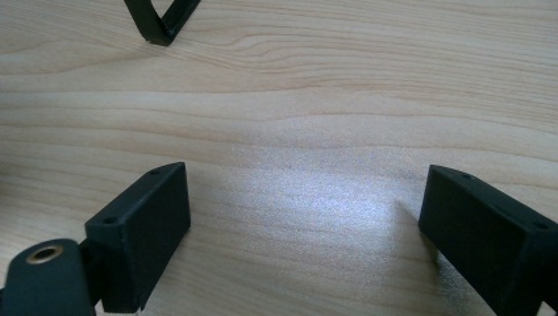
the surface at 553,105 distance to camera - 16.4 centimetres
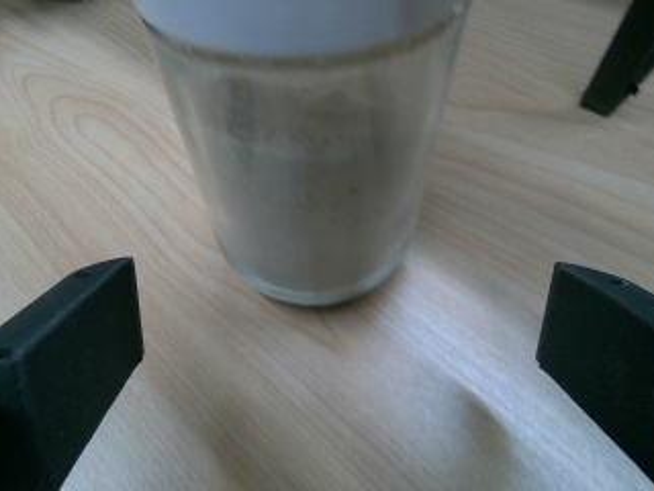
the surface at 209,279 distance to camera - 16.0 centimetres
